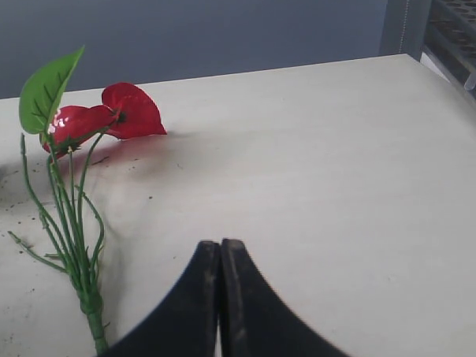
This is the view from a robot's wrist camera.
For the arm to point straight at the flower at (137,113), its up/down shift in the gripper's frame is 0.045 meters down.
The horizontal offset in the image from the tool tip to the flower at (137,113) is 0.109 meters left.
